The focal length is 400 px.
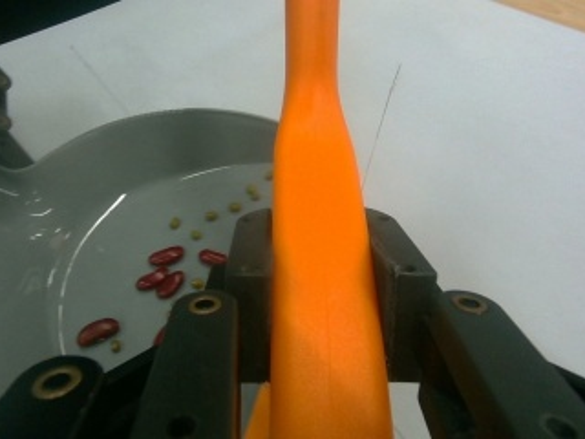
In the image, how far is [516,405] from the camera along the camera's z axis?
49 mm

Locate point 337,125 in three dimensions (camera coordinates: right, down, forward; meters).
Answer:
(0.013, -0.027, 0.114)

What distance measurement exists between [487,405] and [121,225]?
0.202m

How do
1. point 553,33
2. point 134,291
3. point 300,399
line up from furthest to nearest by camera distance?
point 553,33 → point 134,291 → point 300,399

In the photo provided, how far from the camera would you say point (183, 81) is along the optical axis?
11.48 inches

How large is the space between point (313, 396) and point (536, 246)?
167 mm

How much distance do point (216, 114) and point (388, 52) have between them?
0.151 metres

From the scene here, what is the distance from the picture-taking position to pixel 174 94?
0.282 m

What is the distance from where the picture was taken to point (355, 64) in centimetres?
28.9

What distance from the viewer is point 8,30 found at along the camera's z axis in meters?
0.356

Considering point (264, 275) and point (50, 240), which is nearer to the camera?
point (264, 275)

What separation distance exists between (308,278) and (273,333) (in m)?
0.013

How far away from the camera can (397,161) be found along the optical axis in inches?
9.08

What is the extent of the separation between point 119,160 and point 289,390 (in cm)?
17.9

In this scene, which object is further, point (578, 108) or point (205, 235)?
point (578, 108)

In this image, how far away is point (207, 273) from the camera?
0.193m

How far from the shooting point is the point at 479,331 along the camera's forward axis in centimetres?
6.4

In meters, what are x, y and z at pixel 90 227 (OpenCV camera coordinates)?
(-0.111, 0.005, 0.213)

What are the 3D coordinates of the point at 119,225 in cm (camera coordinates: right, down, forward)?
(-9.5, 0.4, 21.4)

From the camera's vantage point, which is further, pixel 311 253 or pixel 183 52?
pixel 183 52

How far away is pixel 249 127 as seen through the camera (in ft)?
0.754

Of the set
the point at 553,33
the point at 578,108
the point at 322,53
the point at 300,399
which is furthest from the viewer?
the point at 553,33

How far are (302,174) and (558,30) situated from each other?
0.309 m
